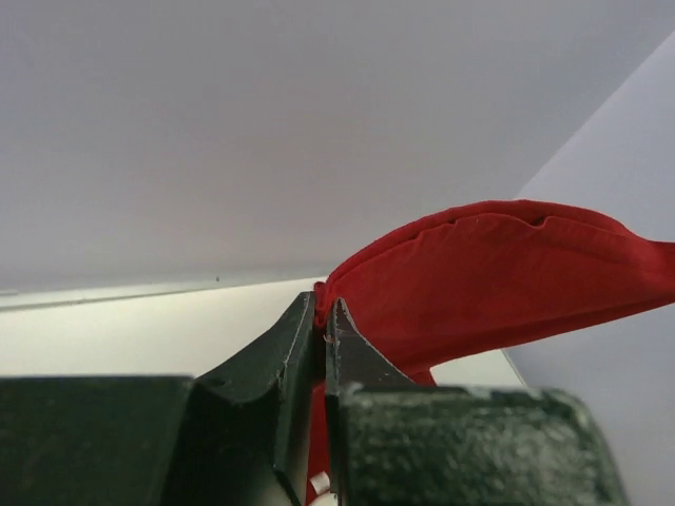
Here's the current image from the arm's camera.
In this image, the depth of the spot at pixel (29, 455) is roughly 3.0 cm.
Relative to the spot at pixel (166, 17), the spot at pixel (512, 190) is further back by 55.6 cm.
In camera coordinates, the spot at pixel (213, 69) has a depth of 45.6 cm.
